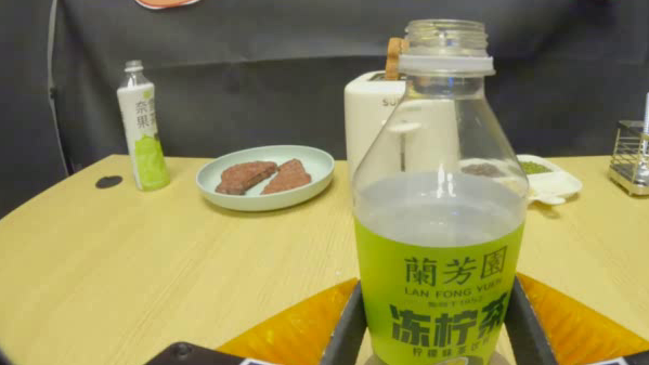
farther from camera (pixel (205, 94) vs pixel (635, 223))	pixel (205, 94)
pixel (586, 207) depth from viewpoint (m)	0.344
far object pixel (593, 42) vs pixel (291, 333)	pixel (593, 42)
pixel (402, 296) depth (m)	0.110
